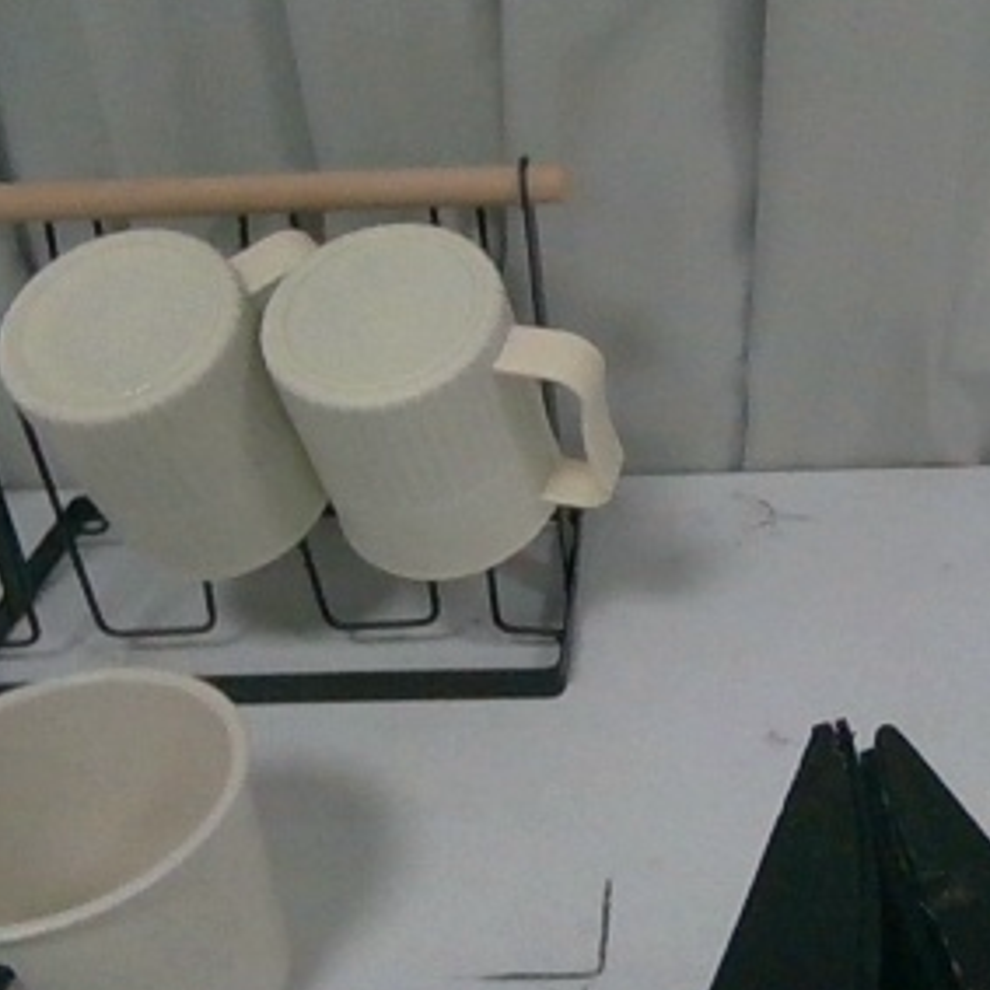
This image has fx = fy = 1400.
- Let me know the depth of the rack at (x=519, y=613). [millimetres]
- Approx. 534 millimetres.
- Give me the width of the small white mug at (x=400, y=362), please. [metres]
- Approx. 0.086 metres.
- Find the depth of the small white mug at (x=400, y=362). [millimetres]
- Approx. 407 millimetres.
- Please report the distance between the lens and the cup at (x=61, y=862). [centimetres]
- Approx. 40.2 centimetres.
